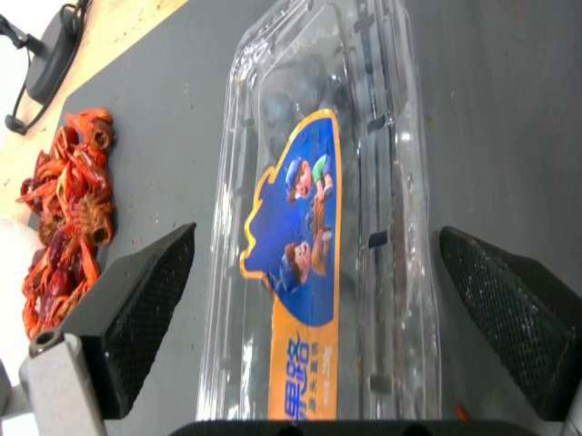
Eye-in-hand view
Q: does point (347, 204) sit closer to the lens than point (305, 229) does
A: No
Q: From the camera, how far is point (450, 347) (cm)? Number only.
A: 12.4
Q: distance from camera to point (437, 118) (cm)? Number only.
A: 15.0
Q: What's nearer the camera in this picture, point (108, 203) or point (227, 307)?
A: point (227, 307)
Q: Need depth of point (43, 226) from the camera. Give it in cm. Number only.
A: 33.2
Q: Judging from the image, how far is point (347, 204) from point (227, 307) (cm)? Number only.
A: 9.3
